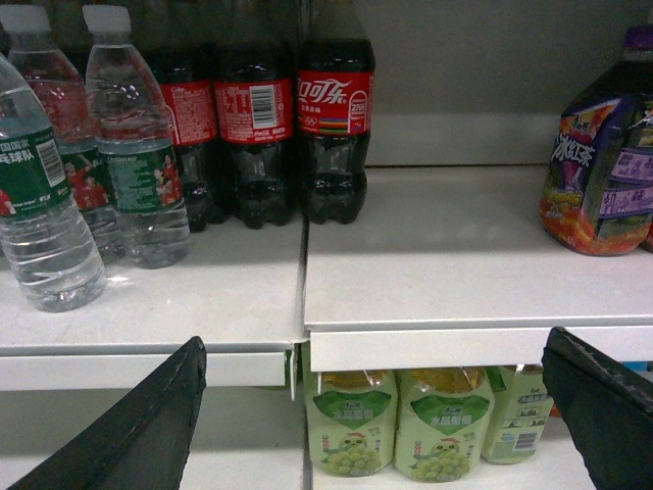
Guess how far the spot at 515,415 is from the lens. 448 millimeters
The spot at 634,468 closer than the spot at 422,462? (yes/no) yes
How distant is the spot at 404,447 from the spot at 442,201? 294 millimeters
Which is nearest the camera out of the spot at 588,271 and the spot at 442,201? the spot at 588,271
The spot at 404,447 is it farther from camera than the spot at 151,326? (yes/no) yes
